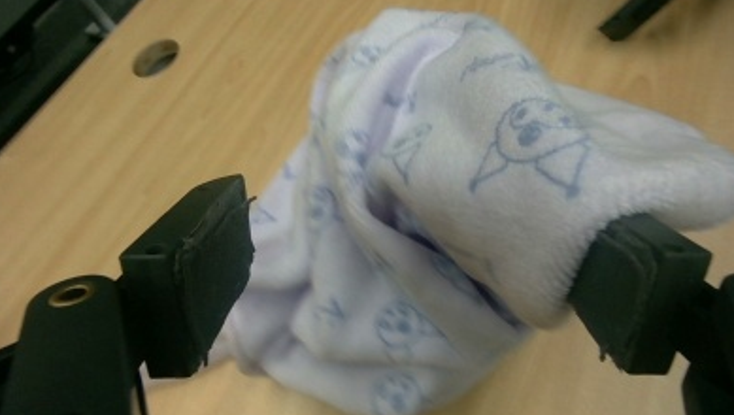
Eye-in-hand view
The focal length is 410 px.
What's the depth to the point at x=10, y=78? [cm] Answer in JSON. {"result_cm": 160.3}
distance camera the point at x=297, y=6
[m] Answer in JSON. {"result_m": 0.376}
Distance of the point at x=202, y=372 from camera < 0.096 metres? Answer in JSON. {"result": false}
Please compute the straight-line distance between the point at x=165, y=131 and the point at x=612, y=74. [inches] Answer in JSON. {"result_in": 13.3}
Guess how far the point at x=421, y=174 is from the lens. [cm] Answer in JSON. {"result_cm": 10.2}
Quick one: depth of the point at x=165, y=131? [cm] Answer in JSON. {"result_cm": 33.7}
